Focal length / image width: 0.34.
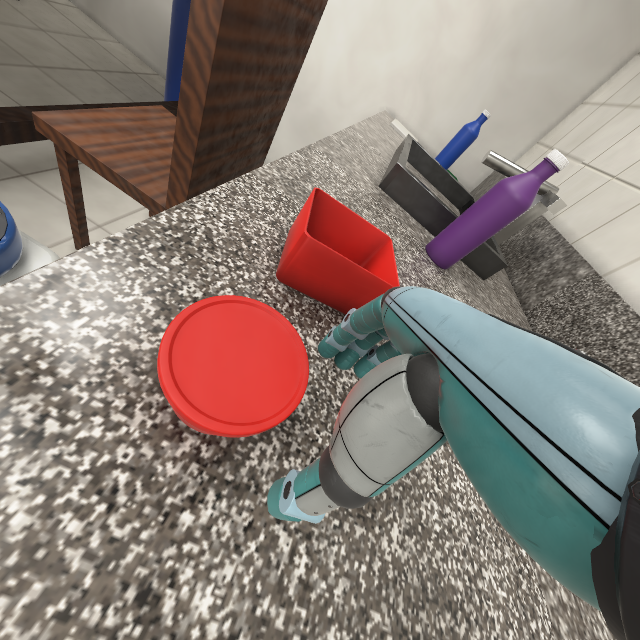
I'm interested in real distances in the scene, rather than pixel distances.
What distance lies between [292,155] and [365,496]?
62.2 cm

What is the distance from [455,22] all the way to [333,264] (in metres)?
2.258

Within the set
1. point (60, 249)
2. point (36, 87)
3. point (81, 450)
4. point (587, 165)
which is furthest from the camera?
point (36, 87)

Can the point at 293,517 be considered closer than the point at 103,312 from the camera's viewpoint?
Yes

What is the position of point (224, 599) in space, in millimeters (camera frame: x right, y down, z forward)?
(-58, 170, 152)

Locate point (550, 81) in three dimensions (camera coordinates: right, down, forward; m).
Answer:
(1.422, -1.472, 1.539)

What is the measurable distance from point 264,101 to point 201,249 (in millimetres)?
745

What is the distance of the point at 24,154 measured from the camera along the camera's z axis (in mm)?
1157

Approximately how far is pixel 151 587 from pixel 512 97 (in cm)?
256.9

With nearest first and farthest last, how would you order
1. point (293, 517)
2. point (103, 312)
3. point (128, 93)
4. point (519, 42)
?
point (293, 517) → point (103, 312) → point (519, 42) → point (128, 93)

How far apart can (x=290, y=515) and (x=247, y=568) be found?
0.276 feet

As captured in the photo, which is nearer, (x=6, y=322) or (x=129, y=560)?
(x=129, y=560)

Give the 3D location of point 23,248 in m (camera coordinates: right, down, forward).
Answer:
(-0.502, -0.121, 0.422)

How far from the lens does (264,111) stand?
78.6 cm

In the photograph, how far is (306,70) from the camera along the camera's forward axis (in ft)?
6.035

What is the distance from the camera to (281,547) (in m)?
0.180

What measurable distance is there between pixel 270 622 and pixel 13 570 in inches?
5.55

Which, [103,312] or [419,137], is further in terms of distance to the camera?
[419,137]

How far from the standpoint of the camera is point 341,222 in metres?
0.371

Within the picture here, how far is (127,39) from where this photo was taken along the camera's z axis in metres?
2.042

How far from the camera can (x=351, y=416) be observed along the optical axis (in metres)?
0.093

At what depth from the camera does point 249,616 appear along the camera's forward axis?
0.505 feet

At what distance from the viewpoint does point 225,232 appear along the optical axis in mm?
314
